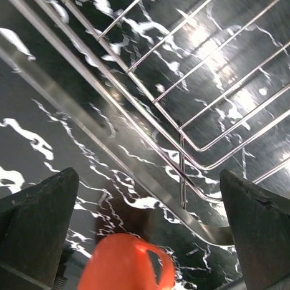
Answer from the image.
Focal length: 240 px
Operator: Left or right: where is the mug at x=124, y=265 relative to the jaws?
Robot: left
